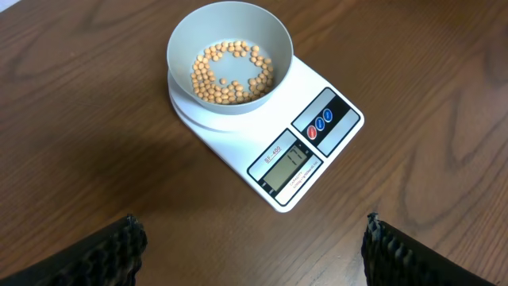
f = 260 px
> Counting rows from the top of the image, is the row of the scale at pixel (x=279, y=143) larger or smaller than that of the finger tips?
Smaller.
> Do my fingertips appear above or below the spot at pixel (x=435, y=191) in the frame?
Below.
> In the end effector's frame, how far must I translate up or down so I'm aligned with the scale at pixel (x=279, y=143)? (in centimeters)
down 5.2
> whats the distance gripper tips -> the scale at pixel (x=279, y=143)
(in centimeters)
19.2
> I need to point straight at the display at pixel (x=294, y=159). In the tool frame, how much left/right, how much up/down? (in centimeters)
right 4.1 / down 6.7
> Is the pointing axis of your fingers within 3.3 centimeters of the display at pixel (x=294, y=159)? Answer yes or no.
No.
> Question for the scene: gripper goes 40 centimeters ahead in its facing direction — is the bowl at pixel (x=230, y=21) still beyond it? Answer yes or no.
No.
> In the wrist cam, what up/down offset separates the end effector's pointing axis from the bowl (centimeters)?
up 6.9
